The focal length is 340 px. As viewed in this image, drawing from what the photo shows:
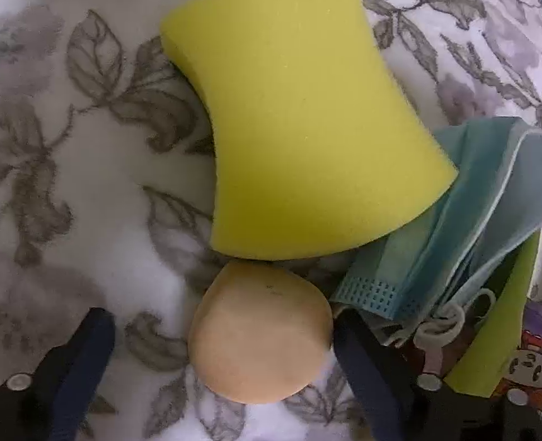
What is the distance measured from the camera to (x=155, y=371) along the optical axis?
112 mm

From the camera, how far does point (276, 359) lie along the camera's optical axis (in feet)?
0.35

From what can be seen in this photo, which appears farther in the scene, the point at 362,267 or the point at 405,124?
the point at 362,267

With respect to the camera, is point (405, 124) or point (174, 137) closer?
point (405, 124)

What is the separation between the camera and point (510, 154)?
0.280 feet

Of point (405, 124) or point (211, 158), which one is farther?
point (211, 158)

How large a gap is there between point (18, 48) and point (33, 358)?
0.14m

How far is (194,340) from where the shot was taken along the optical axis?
0.351 feet

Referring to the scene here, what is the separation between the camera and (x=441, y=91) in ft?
0.51

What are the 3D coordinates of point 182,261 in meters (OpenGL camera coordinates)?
(-0.031, -0.015, -0.119)

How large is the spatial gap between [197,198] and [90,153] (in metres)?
0.05

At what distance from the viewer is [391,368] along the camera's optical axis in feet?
0.27

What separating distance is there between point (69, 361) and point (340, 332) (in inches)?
3.29

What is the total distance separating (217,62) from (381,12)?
117 mm

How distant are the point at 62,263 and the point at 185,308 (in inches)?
1.96

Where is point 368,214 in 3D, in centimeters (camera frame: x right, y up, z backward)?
(2.8, 0.2, -9.6)

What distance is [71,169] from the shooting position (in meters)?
0.11

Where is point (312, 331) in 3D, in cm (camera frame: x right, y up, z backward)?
(1.4, -3.6, -10.9)

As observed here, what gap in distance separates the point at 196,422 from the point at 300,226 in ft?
0.28

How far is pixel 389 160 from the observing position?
96 mm

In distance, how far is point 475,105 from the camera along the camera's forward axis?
0.16 m
